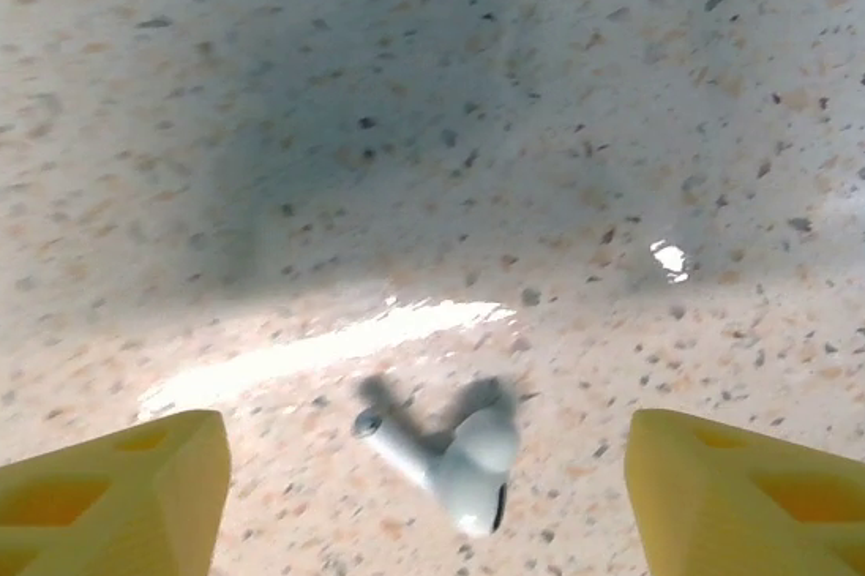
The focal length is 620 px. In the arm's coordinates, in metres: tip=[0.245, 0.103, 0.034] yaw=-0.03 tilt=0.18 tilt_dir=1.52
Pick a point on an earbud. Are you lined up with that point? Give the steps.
Earbud: at (466, 477)
Where the gripper would land: (425, 353)
Error right in the image ≈ 0.008 m
Error up in the image ≈ -0.027 m
Image right, in the arm's axes = (cos(yaw), sin(yaw)) = (cos(-0.03), sin(-0.03)) = (1.000, -0.030)
Image up, in the arm's axes = (-sin(yaw), cos(yaw)) = (0.030, 1.000)
Move = error right × image right + error up × image up = 0.008 × (1.000, -0.030) + (-0.027) × (0.030, 1.000) = (0.007, -0.027) m
New position = tip + move = (0.245, 0.103) + (0.007, -0.027) = (0.252, 0.076) m
Distance to move = √(0.007² + (-0.027)²) = 0.028 m
Lined up (within 0.02 m)? 0.028 ≥ 0.02, so no
